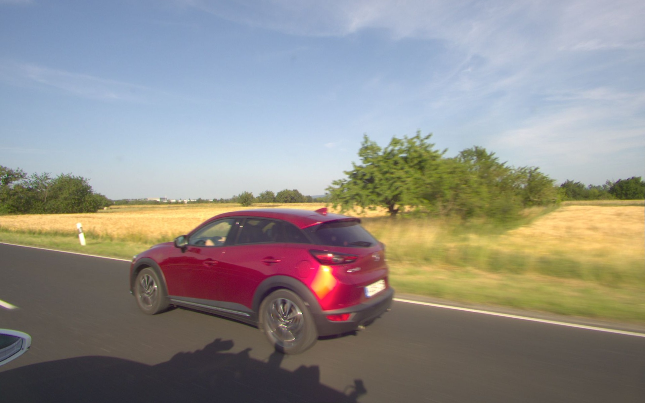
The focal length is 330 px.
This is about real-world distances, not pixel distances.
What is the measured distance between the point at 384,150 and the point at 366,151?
47.2 inches

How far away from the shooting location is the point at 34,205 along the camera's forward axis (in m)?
56.4

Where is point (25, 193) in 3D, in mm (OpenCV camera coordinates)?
(-51503, -2366, 57123)

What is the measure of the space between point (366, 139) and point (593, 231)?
11368 millimetres

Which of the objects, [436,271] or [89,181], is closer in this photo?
[436,271]

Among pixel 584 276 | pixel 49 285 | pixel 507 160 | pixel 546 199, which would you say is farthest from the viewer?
pixel 546 199

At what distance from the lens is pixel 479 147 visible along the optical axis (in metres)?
34.3

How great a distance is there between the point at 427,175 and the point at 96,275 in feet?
49.4

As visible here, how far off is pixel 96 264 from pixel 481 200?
1662cm

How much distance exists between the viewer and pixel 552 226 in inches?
607

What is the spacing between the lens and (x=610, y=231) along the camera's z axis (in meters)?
13.7

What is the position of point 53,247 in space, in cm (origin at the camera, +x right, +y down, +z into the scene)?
(-1077, 153, 1321)

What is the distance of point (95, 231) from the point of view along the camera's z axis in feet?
61.8

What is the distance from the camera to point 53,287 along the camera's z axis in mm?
6457

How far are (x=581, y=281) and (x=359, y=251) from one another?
21.8 feet

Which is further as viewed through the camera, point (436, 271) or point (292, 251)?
point (436, 271)

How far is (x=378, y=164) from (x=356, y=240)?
52.7ft

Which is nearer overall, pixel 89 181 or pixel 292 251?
pixel 292 251

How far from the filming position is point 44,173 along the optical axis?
59.9 m

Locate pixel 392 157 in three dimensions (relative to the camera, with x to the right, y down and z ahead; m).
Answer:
(4.13, -2.87, 19.43)

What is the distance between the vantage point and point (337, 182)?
20761 mm

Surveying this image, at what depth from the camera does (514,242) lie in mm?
10895

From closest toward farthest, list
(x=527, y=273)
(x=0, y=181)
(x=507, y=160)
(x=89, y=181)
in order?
1. (x=527, y=273)
2. (x=507, y=160)
3. (x=0, y=181)
4. (x=89, y=181)
